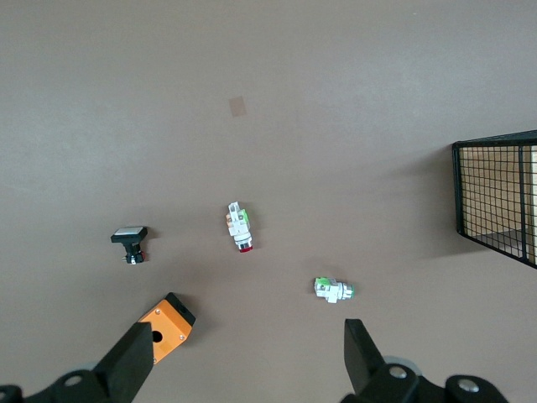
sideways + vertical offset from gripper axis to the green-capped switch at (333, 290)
right by 11 cm; down by 11 cm
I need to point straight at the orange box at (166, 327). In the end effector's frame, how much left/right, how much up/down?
left by 16 cm; down by 17 cm
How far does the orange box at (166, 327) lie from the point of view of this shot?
roughly 52 cm
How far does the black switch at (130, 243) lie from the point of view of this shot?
roughly 54 cm
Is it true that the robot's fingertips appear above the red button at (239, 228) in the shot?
no
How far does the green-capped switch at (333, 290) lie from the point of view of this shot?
roughly 54 cm
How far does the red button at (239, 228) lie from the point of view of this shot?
roughly 53 cm
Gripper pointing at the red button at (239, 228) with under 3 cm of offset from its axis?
no
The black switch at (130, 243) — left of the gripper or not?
yes
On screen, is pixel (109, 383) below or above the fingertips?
below
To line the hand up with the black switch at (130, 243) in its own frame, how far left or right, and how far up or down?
left by 23 cm; down by 4 cm
